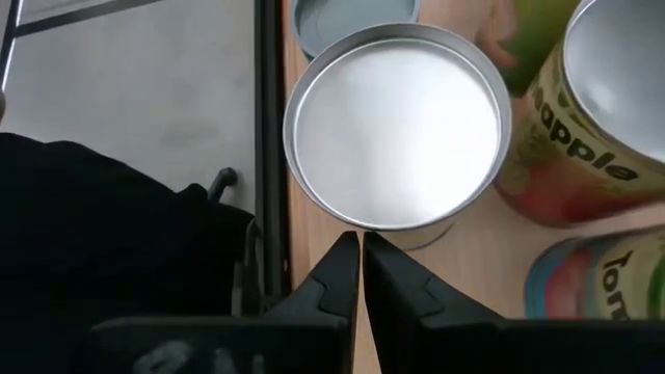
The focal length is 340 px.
Before grasping the pineapple-labelled can located at (582, 125), what lateral and vertical alignment move is needed? In metres, please. Digits only. Positive means right and up.
(+0.060, +0.039)

